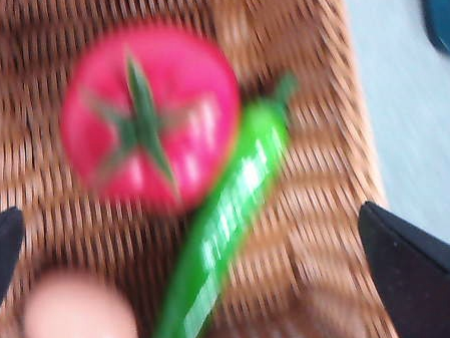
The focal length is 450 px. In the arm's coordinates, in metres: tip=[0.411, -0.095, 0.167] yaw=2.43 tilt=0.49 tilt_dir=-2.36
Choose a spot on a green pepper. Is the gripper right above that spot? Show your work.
Green pepper: pixel (221, 223)
Spot straight below the gripper: (189, 200)
Gap right in the picture ~ 0.017 m
Gap up in the picture ~ -0.013 m
Picture right, in the arm's axes = (cos(yaw), sin(yaw)) = (cos(2.43), sin(2.43)) = (-0.757, 0.653)
Picture up, in the arm's axes = (-sin(yaw), cos(yaw)) = (-0.653, -0.757)
Move = gap right * picture right + gap up * picture up = 0.017 * (-0.757, 0.653) + (-0.013) * (-0.653, -0.757) = (-0.004, 0.021) m
New position = tip + move = (0.411, -0.095) + (-0.004, 0.021) = (0.407, -0.074) m
Length of the move = sqrt((-0.004)**2 + 0.021**2) = 0.021 m
Lined up (within 0.02 m)? 0.021 >= 0.02, so no
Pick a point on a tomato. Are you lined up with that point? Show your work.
Tomato: pixel (150, 114)
Spot straight below the gripper: (189, 200)
Gap right in the picture ~ -0.015 m
Gap up in the picture ~ 0.034 m
Picture right, in the arm's axes = (cos(yaw), sin(yaw)) = (cos(2.43), sin(2.43)) = (-0.757, 0.653)
Picture up, in the arm's axes = (-sin(yaw), cos(yaw)) = (-0.653, -0.757)
Move = gap right * picture right + gap up * picture up = -0.015 * (-0.757, 0.653) + 0.034 * (-0.653, -0.757) = (-0.011, -0.036) m
New position = tip + move = (0.411, -0.095) + (-0.011, -0.036) = (0.400, -0.131) m
Length of the move = sqrt((-0.011)**2 + (-0.036)**2) = 0.038 m
Lined up (within 0.02 m)? 0.038 >= 0.02, so no
